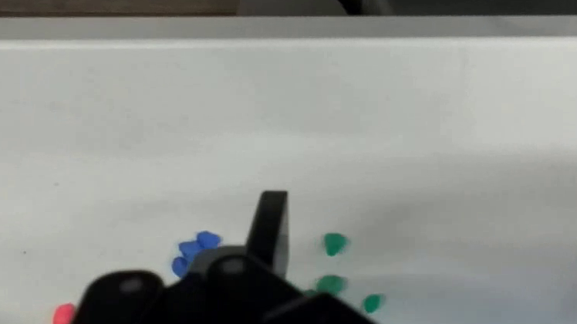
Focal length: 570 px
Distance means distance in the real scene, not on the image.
Query: So how far is the spot at pixel x=72, y=227 from the spot at pixel x=291, y=58?
Result: about 10.3 cm
Query: So how far is the spot at pixel x=5, y=284 from the spot at pixel x=536, y=179?
Result: about 20.8 cm
Query: So how far is the spot at pixel x=287, y=59 from the spot at pixel x=509, y=242?
Result: about 11.8 cm
Query: Is the spot at pixel x=72, y=227 more than 9 cm from where the picture was taken?
Result: yes
Query: which one is more distant the spot at pixel x=5, y=284 or the spot at pixel x=287, y=59
Result: the spot at pixel x=5, y=284
